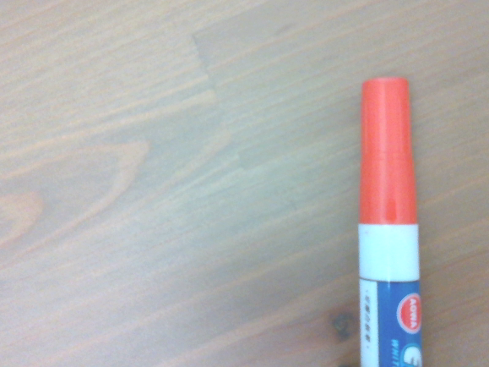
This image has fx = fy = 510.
The red cap: how long in cm? Just the number.
Answer:
4.0
To pick up the red cap, how wide is it across in cm? Just the number.
Answer:
1.3
Please tell me the depth of the marker as seen from the camera. Measure in cm. Just the number.
Answer:
13.3
distance the marker located at x=388, y=222 and the red cap located at x=388, y=176
Measure in cm. Just the number.
Answer:
1.2
